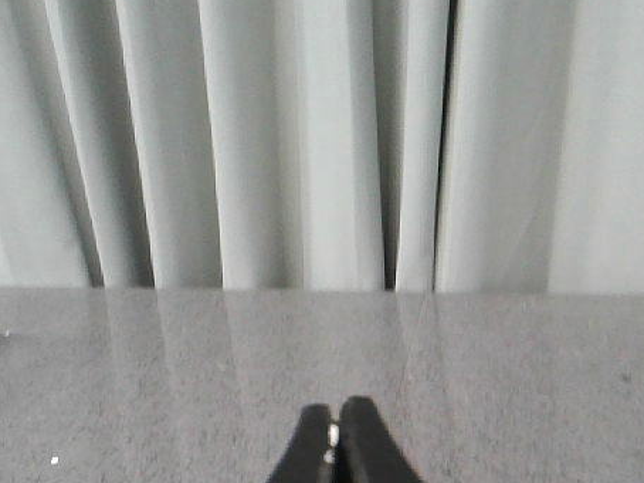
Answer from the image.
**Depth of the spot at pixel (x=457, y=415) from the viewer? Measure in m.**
Maybe 0.489 m.

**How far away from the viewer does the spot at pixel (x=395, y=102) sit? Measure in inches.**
Looks like 27.8 in.

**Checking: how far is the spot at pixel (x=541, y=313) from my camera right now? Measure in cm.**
Maybe 66.3 cm.

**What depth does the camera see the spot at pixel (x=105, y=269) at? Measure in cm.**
The camera is 83.8 cm from the spot at pixel (x=105, y=269).

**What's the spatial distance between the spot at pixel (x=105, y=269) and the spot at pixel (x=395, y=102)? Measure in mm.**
Close to 395 mm.

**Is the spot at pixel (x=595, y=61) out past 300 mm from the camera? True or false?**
true

